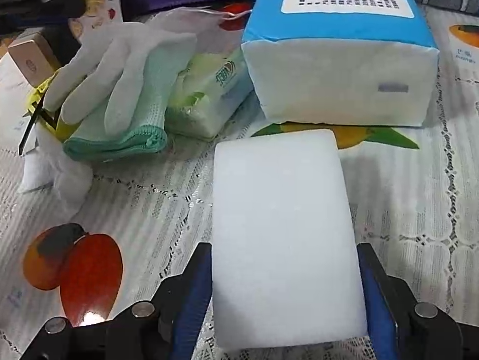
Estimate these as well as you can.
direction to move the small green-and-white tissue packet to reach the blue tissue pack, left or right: right
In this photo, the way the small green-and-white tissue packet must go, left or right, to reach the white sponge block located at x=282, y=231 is right.
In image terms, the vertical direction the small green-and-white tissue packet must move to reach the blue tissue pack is up.
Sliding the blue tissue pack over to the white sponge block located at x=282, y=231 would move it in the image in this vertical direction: down.
